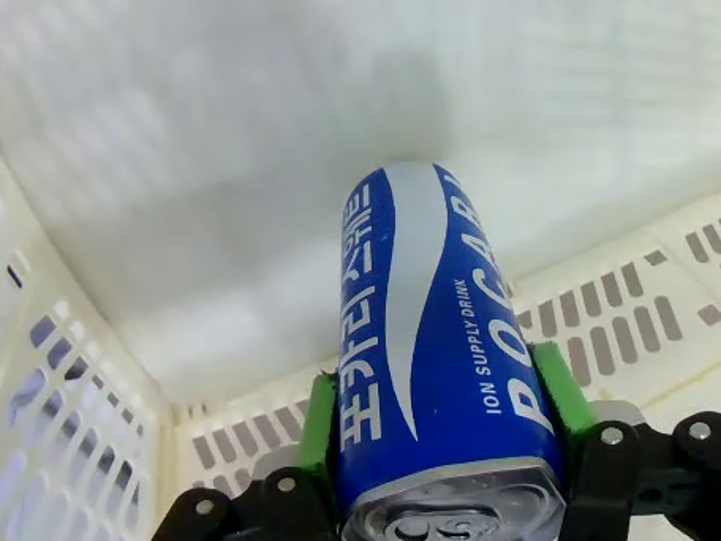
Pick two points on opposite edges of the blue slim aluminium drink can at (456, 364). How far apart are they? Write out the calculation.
Physical size ~ 4.4 cm
Edges: (340, 363), (532, 365)
Size in the image = sqrt((532 - 340)**2 + (365 - 363)**2) = 192 px
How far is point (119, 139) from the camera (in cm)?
18.9
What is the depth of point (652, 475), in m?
0.090
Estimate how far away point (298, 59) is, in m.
0.194
